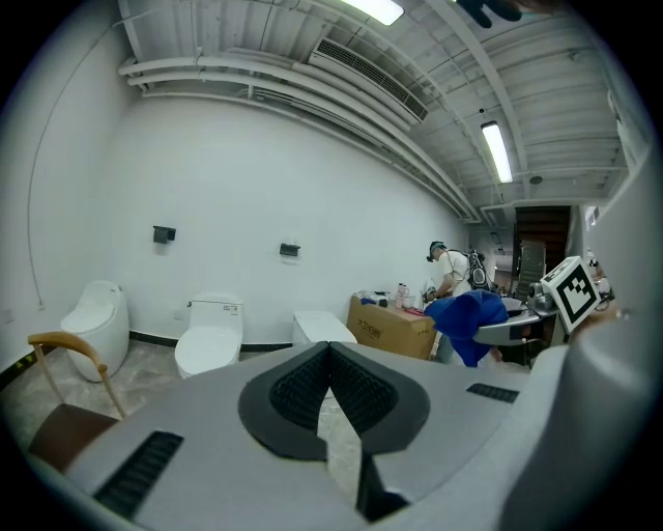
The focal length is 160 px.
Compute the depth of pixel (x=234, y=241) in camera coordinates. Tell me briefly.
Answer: Roughly 123 centimetres.
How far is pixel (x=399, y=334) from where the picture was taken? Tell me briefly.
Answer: Around 116 centimetres.
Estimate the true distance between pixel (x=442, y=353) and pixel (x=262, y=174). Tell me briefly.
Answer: It comes to 242 centimetres.
